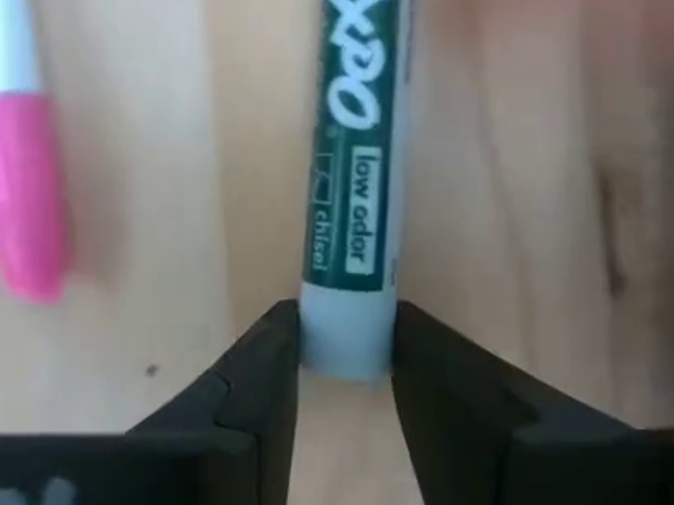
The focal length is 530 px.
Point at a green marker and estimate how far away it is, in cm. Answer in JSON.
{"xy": [354, 145], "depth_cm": 8.7}
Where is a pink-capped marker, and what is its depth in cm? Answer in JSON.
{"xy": [15, 112], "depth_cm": 9.3}
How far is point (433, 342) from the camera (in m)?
0.08
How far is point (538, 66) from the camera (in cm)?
10.4
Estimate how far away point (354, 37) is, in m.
0.09
